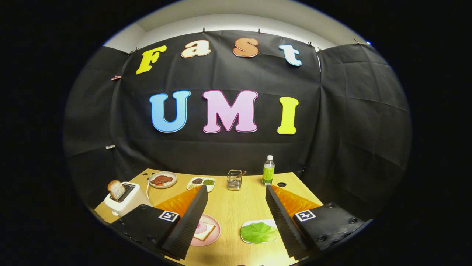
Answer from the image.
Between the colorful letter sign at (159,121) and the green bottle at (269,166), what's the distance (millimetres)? Somewhere around 806 millimeters.
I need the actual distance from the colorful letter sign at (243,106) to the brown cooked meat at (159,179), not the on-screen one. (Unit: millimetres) That's roughly 773 millimeters.
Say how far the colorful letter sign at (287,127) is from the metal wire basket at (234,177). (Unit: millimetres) 559 millimeters or so.
